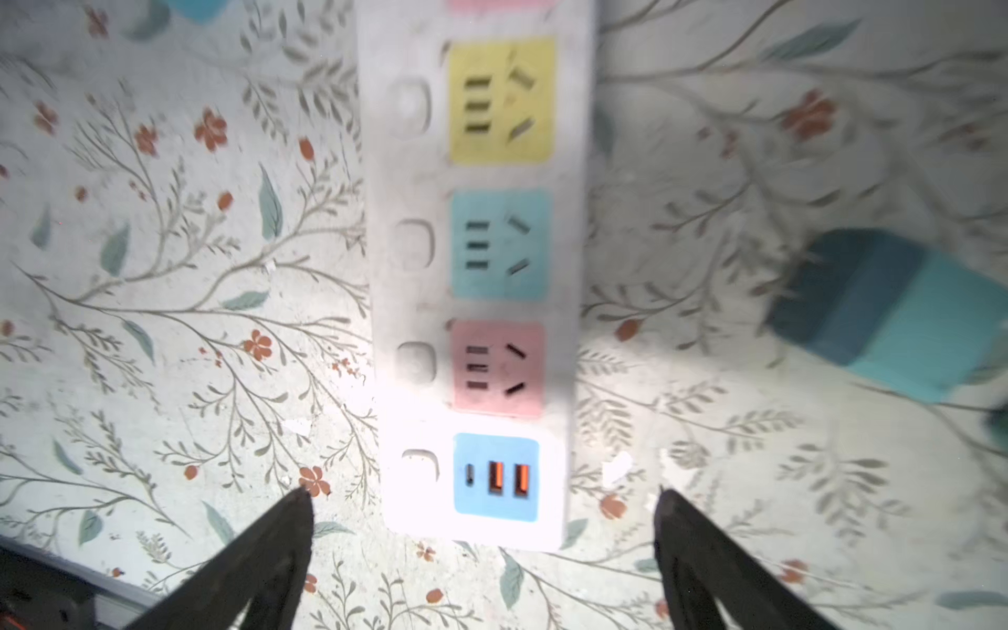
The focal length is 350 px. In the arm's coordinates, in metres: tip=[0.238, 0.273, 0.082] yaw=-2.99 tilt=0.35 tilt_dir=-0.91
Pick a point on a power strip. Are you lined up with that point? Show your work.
Power strip: pixel (478, 73)
Spot straight below the gripper: (500, 430)
Gap right in the image ≈ -0.008 m
Gap up in the image ≈ 0.115 m
Image right, in the arm's axes = (cos(yaw), sin(yaw)) = (cos(-2.99), sin(-2.99)) = (-0.989, -0.151)
Image up, in the arm's axes = (-sin(yaw), cos(yaw)) = (0.151, -0.989)
Move = gap right · image right + gap up · image up = -0.008 · (-0.989, -0.151) + 0.115 · (0.151, -0.989) = (0.025, -0.113) m
New position = tip + move = (0.238, 0.273) + (0.025, -0.113) = (0.263, 0.160) m
Length of the move = √(0.025² + (-0.113)²) = 0.116 m
Lined up (within 0.02 m)? 0.116 ≥ 0.02, so no
